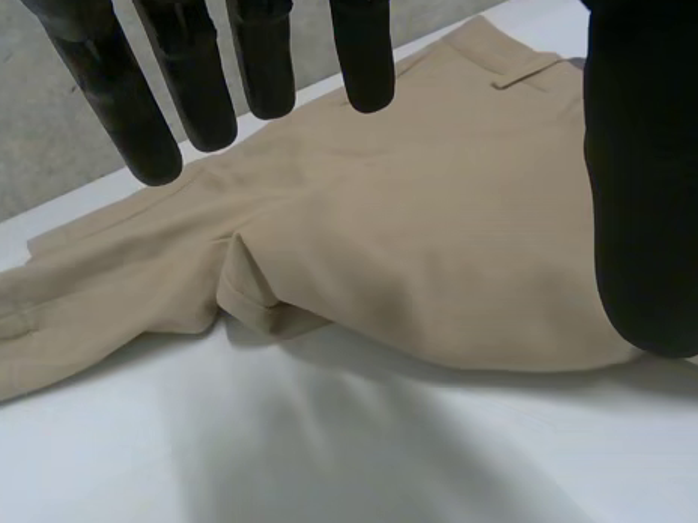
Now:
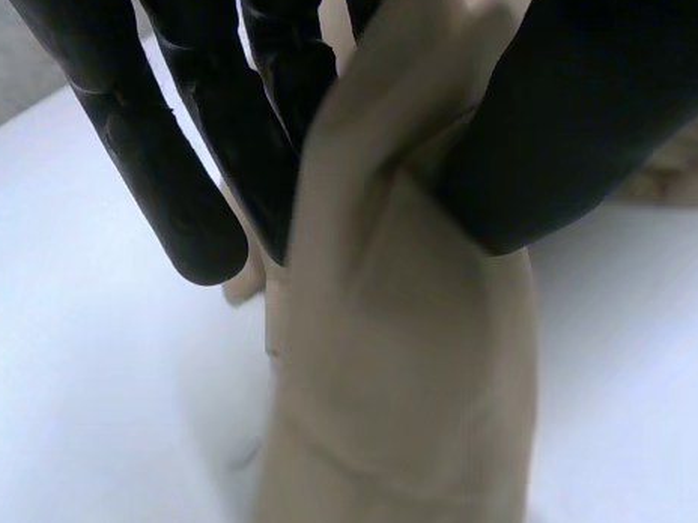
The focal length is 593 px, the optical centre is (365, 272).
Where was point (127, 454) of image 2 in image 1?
out of view
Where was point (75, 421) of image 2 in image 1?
out of view
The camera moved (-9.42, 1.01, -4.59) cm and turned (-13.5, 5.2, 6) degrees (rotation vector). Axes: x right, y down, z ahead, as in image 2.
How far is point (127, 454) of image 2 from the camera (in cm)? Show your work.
In image 1: out of view, so can't triangulate
Estimated depth: about 27.3 cm
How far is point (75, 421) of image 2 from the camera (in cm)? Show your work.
In image 1: out of view, so can't triangulate
Estimated depth: about 29.9 cm
